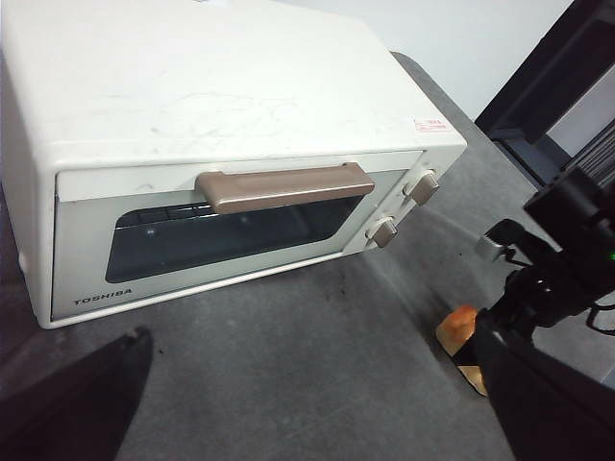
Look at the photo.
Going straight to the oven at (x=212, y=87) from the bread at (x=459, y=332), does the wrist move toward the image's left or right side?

left

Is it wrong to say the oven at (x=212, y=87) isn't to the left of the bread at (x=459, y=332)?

yes

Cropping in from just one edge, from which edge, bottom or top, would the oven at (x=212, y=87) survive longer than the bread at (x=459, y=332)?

bottom

